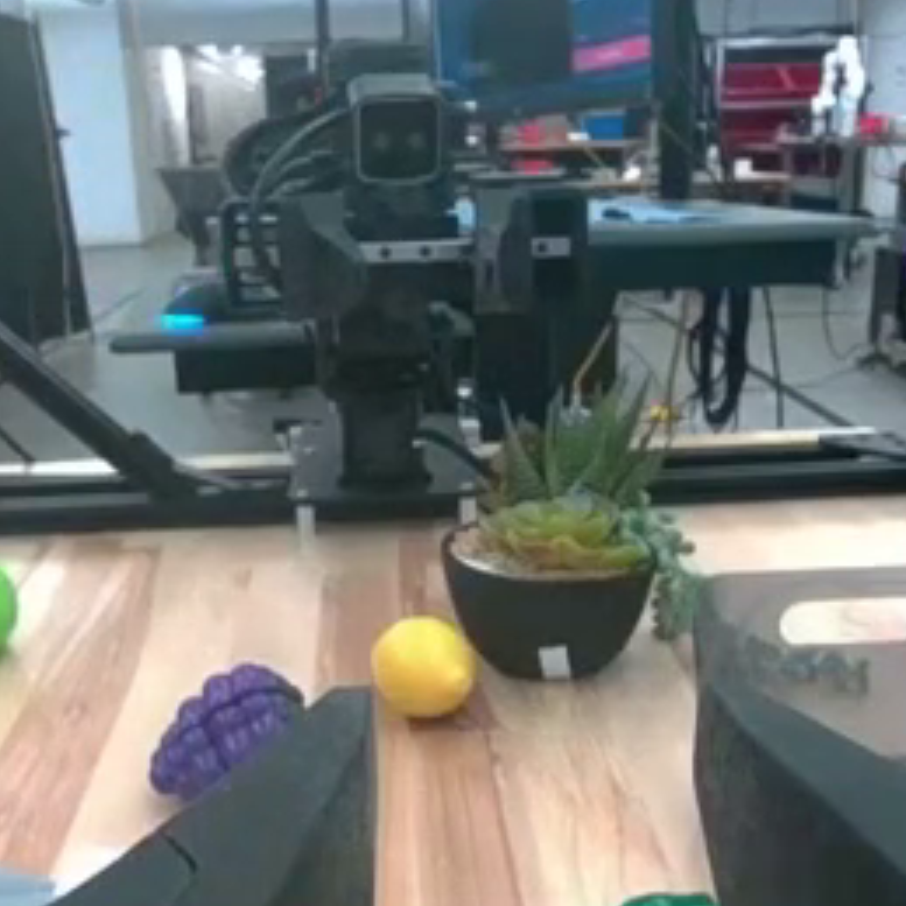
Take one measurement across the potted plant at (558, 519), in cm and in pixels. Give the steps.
Actual size ≈ 12.4 cm
Edge pixels: (527, 425), (606, 664)
Size in the image = √((606 - 527)² + (664 - 425)²) = 252 px
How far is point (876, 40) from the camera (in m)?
4.89
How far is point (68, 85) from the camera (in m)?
4.39
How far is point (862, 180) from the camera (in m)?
4.83
